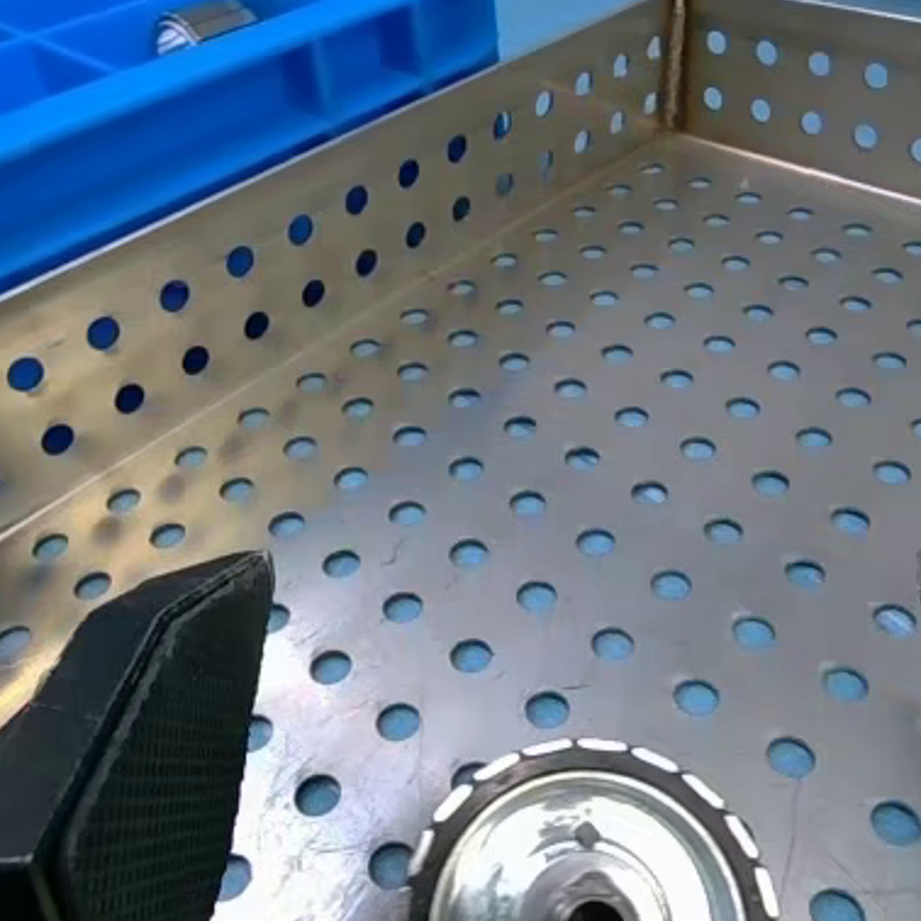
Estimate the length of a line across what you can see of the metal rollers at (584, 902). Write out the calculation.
Physical size ≈ 4.3 cm
Opposite edges: (403, 901), (776, 904)
Size in pixels = √((776 - 403)² + (904 - 901)²) = 373 px
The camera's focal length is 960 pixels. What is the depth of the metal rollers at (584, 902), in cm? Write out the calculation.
Depth = focal length · physical size / size in pixels = 960 · 4.3 / 373 = 11.1 cm
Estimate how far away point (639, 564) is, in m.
0.160
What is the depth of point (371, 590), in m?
0.159
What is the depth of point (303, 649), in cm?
15.2
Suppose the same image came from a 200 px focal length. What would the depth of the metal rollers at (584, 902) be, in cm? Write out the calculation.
Depth = focal length · physical size / size in pixels = 200 · 4.3 / 373 = 2.3 cm
